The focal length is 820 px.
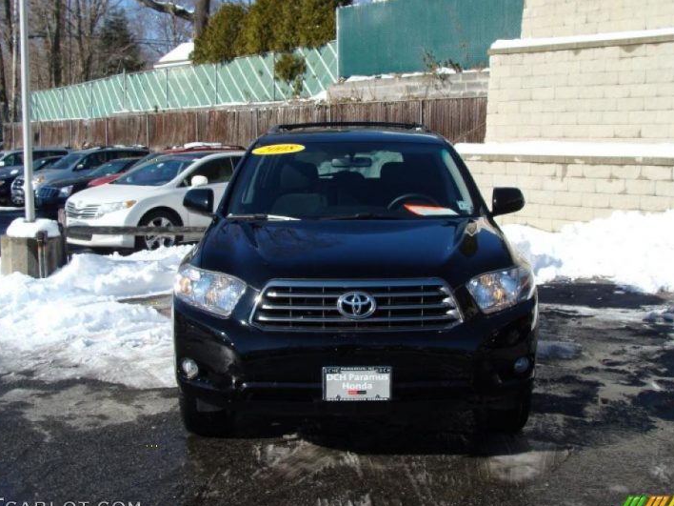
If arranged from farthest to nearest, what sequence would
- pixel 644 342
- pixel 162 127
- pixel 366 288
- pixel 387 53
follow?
1. pixel 162 127
2. pixel 387 53
3. pixel 644 342
4. pixel 366 288

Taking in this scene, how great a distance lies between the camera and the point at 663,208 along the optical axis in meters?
11.7

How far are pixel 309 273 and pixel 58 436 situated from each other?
1.95m

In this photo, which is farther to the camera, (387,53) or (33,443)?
(387,53)

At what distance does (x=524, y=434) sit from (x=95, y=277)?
5791mm

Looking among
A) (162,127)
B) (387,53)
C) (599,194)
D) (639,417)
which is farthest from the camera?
(162,127)

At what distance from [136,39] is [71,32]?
14.4m

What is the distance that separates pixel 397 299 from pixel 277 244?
79 cm

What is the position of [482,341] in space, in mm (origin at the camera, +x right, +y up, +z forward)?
(715, -436, 4019)

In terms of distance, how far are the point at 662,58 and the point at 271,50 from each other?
17451 millimetres

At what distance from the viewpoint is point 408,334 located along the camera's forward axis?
3958 millimetres

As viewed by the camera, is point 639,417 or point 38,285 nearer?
point 639,417

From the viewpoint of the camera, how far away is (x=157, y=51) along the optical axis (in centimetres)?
7278

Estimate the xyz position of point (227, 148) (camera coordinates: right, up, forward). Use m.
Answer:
(-2.04, 1.94, 15.11)

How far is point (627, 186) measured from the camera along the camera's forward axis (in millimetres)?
12041

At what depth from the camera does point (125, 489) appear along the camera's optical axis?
4.05 m

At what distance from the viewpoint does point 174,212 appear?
1253 cm

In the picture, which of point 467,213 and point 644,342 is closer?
point 467,213

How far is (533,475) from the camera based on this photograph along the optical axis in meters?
4.21

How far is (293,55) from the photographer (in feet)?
86.9

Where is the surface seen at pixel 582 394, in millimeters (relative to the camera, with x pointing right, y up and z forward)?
(1661, -961, 5526)

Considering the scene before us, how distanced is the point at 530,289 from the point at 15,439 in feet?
10.1

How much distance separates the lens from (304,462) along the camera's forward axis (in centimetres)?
439
